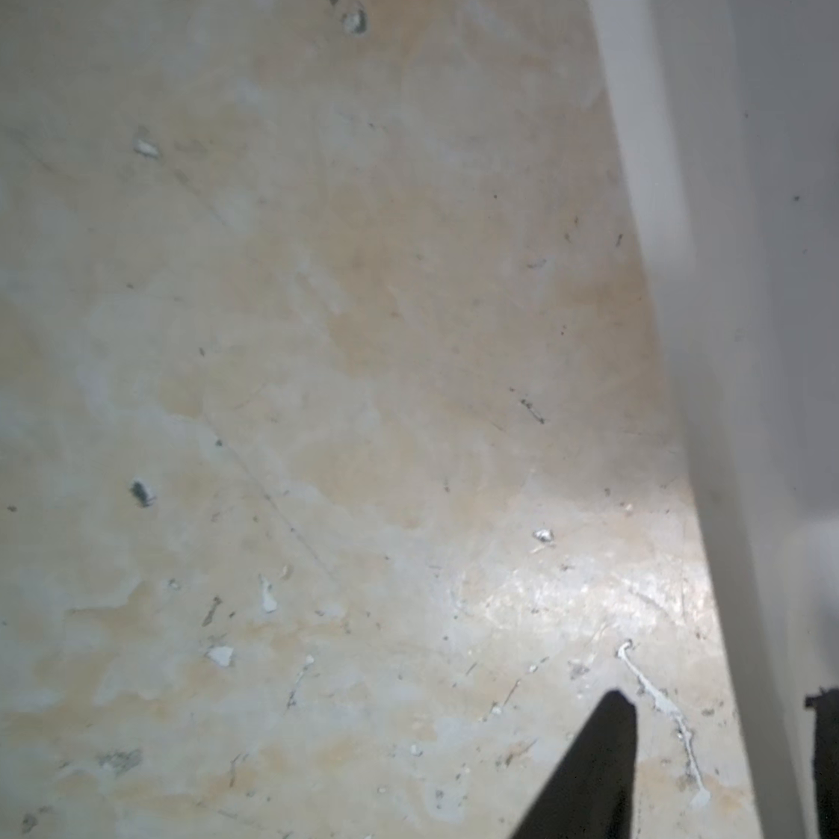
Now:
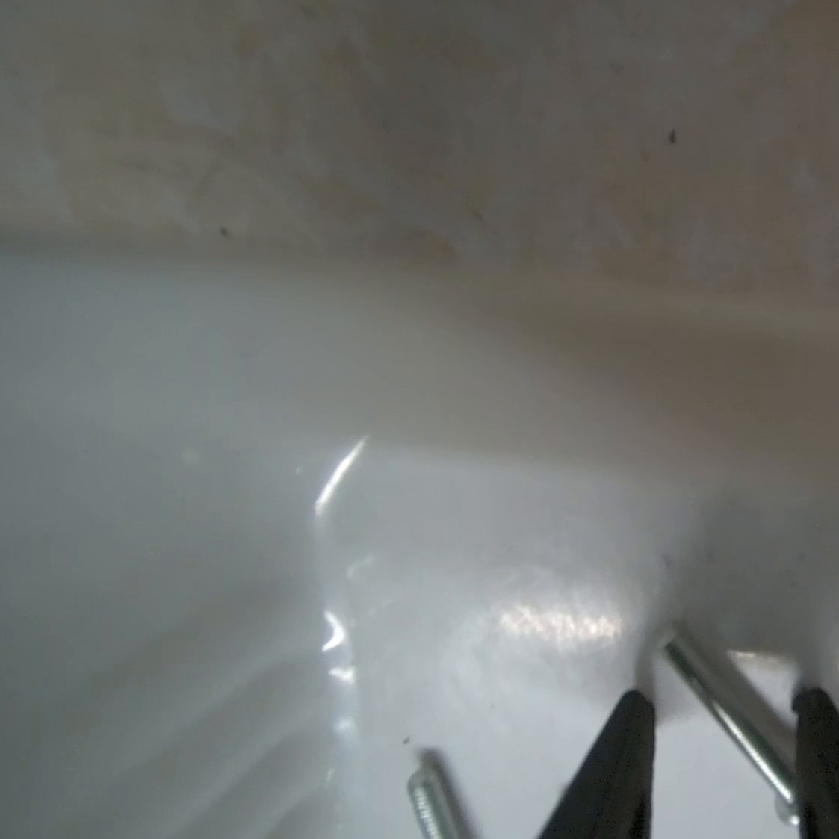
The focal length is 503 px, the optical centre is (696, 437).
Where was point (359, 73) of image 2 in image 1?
out of view
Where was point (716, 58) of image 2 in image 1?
out of view
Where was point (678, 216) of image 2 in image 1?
out of view
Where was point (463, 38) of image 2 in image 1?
out of view
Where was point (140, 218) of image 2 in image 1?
out of view
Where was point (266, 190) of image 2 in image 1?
out of view
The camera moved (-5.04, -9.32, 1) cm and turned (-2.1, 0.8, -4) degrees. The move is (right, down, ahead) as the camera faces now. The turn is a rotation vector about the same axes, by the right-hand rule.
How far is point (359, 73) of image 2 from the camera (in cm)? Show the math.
Match in image 1: out of view, so can't triangulate
Depth ≈ 7.5 cm
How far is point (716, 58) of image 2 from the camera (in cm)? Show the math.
Match in image 1: out of view, so can't triangulate
Depth ≈ 7.3 cm
